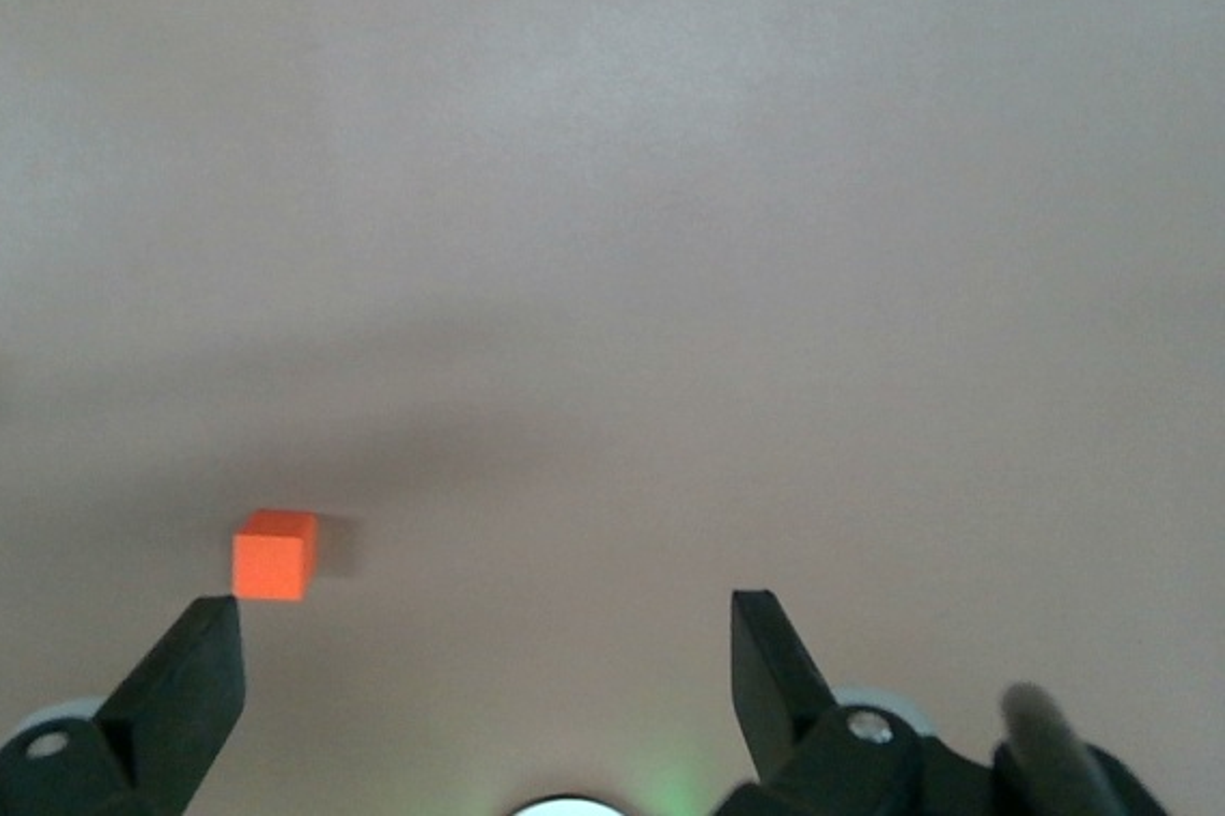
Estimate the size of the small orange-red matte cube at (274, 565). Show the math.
Actual size ≈ 6.5 cm
Edge pixels: (274, 511), (274, 599)
Apparent size = 599 − 511 = 88 px
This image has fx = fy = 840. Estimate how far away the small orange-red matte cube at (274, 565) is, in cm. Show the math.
Depth = focal length × actual size ÷ apparent size = 840 × 6.5 ÷ 88 = 62.0 cm
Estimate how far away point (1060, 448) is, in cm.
67.7
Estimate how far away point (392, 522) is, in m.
0.66
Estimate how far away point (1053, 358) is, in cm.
66.6
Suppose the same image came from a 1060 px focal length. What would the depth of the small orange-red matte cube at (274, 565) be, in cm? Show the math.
Depth = focal length × actual size ÷ apparent size = 1060 × 6.5 ÷ 88 = 78.3 cm
